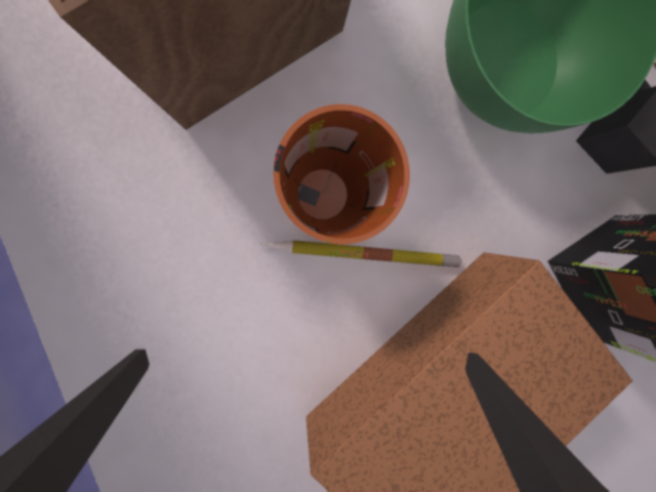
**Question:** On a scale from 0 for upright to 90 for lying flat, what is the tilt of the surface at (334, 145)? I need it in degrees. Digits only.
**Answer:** 6

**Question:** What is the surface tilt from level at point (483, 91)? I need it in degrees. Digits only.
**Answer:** 87

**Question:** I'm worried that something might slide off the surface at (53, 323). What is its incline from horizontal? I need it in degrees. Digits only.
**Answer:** 0

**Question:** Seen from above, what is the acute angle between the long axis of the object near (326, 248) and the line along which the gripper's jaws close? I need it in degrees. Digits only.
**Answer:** 5

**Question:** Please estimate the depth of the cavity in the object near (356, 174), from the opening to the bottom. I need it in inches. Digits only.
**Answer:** 3.5

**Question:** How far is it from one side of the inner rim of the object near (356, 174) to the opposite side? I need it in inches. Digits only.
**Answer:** 2.2

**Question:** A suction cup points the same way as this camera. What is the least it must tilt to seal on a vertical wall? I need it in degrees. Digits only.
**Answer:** 82

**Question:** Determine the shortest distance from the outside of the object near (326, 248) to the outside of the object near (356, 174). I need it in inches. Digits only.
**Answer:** 0.5

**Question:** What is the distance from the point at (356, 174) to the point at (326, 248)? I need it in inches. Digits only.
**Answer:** 2.1

